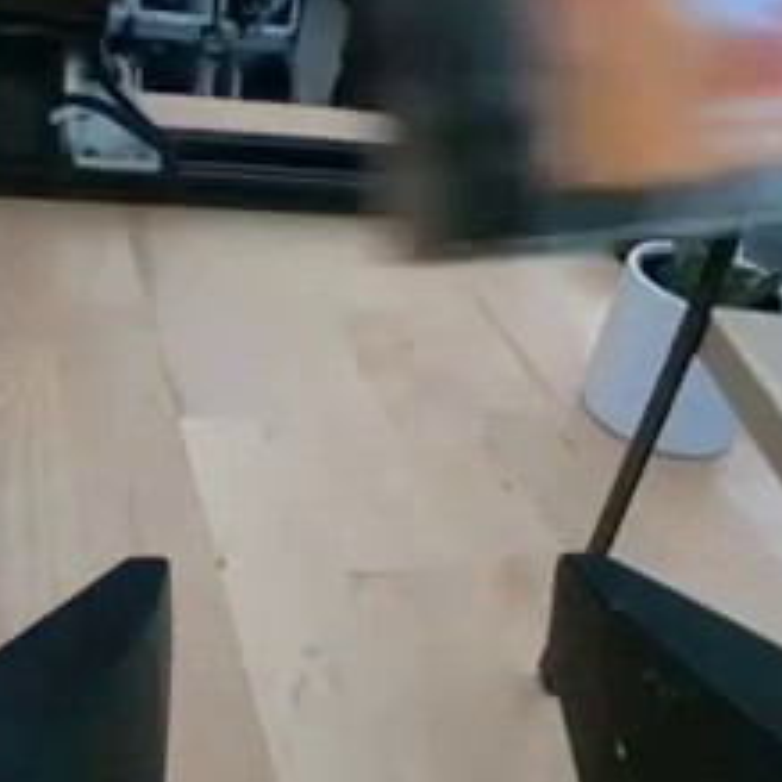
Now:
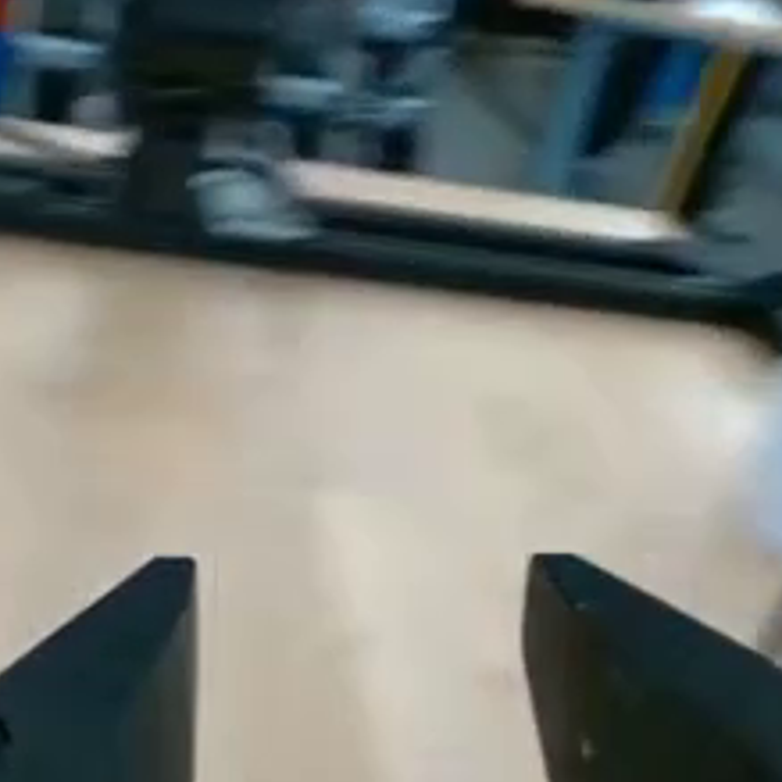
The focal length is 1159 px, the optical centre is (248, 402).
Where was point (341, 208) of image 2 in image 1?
[196, 139]
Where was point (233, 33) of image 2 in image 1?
out of view
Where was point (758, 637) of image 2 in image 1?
[605, 518]
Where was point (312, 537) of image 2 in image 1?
[178, 461]
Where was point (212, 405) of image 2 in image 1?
[74, 341]
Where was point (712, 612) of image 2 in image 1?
[562, 499]
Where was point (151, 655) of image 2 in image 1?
on the gripper
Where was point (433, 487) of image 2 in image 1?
[295, 403]
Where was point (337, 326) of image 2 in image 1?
[196, 255]
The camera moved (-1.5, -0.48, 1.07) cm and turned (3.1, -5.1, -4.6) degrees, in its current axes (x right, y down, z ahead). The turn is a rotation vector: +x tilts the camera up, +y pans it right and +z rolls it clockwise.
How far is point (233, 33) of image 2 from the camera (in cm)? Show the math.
In image 1: out of view, so can't triangulate
Depth by eye ~ 57.4 cm
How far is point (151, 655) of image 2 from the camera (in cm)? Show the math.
In image 1: it moves with the camera, so can't triangulate
Depth by eye ~ 8.2 cm
